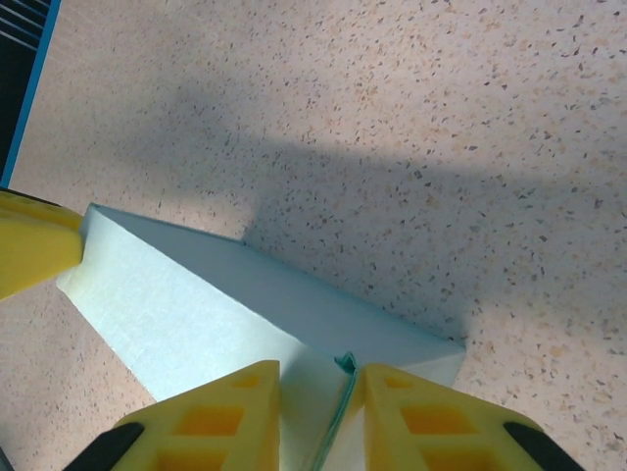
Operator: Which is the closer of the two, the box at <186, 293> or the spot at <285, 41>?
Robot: The box at <186, 293> is in front.
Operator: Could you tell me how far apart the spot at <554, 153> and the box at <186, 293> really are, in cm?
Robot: I'd say 15.8 centimeters.
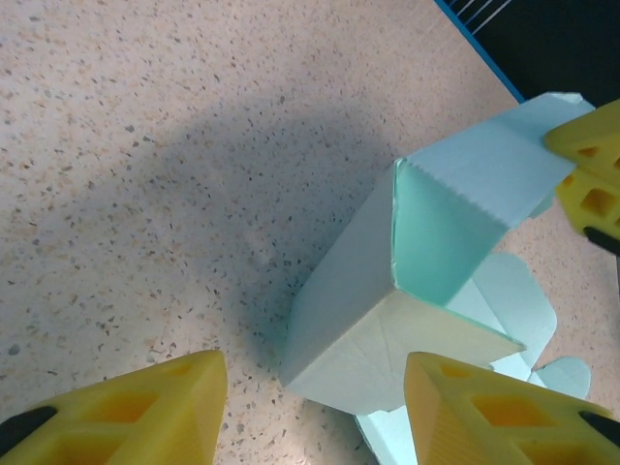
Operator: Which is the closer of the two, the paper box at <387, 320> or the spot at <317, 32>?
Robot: The paper box at <387, 320> is in front.
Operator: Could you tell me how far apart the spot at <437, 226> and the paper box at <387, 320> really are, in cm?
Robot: I'd say 3.3 centimeters.
